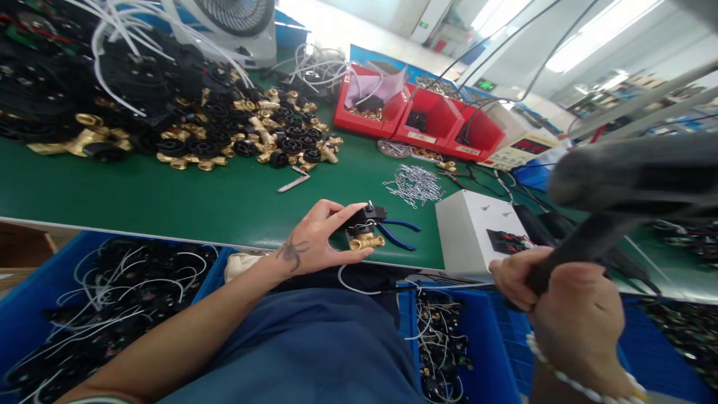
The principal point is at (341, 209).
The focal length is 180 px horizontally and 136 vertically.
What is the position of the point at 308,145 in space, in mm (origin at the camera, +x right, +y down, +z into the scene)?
(-64, -162, 340)

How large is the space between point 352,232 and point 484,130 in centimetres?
63.7

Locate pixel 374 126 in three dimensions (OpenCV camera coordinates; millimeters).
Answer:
(81, -272, 443)

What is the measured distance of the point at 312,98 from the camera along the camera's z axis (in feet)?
1.712

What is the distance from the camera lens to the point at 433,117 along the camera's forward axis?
546mm

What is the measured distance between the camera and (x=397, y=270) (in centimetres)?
36.8

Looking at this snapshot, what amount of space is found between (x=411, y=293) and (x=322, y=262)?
0.740m

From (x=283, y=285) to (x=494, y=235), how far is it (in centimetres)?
36.0

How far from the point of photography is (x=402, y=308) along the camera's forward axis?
767 mm

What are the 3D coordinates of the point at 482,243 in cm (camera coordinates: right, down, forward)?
(21.4, 7.1, 26.9)

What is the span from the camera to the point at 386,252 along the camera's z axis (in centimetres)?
30.1

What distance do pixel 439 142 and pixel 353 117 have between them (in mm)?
252

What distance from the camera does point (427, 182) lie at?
43.8cm

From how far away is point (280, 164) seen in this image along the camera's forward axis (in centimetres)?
33.4

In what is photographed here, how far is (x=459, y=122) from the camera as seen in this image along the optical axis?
46.5cm

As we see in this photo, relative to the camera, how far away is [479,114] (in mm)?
575

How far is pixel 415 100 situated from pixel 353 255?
678 mm
